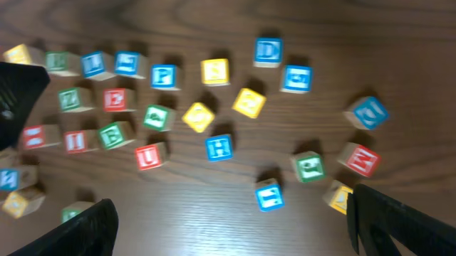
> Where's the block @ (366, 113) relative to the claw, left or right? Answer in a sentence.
To grasp the block @ (366, 113), the jaws have to slide right.
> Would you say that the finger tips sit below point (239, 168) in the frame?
Yes.
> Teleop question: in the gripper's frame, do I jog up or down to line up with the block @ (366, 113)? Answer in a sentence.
To aim directly at the block @ (366, 113), the end effector must shift, in its own frame, down.
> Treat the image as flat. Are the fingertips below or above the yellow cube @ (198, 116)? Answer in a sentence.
The fingertips appear below the yellow cube @ (198, 116) in the image.
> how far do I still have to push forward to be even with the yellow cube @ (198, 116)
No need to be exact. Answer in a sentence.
In the pointing direction, the distance still to close between the jaws and the yellow cube @ (198, 116) is 21 centimeters.
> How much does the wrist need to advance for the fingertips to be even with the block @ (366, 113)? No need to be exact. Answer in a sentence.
The forward distance from the fingertips along the tool axis to the block @ (366, 113) is 19 centimeters.
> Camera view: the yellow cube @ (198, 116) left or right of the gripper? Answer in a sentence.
The yellow cube @ (198, 116) lies to the gripper's left.
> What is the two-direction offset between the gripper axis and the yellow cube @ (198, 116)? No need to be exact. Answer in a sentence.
The sideways and vertical offset from the gripper's axis to the yellow cube @ (198, 116) is 4 centimeters left and 4 centimeters down.
